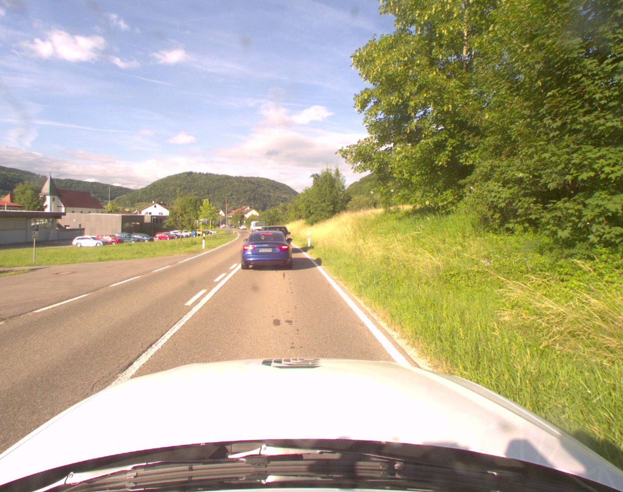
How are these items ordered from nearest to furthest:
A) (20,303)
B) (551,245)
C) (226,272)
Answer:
(20,303) < (551,245) < (226,272)

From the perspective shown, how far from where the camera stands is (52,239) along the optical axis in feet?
187

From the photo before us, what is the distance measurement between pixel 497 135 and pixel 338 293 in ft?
19.1

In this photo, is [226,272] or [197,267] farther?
[197,267]

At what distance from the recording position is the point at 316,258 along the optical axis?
16689mm

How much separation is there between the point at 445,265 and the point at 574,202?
2765mm

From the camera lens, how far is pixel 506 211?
390 inches

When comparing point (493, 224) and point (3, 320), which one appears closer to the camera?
point (3, 320)

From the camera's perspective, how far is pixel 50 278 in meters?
12.1

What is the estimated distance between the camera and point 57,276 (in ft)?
40.9

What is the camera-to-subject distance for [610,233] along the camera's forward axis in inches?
278

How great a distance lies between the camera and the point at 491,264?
8.08m

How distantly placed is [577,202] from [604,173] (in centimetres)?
117

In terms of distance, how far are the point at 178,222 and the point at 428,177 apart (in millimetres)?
38118

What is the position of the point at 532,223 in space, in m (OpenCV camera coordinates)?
(5.83, -0.62, 9.84)

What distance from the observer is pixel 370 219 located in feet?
93.7

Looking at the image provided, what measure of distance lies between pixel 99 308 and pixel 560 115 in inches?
365

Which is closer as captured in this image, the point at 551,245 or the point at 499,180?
the point at 551,245

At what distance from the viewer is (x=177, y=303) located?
689 centimetres

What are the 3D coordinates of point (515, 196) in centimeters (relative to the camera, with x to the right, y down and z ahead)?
(502, -123, 909)

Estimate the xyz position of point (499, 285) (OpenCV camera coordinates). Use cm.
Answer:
(389, 79, 773)

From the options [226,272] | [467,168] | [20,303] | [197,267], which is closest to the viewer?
[20,303]

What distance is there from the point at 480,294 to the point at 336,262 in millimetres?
6046
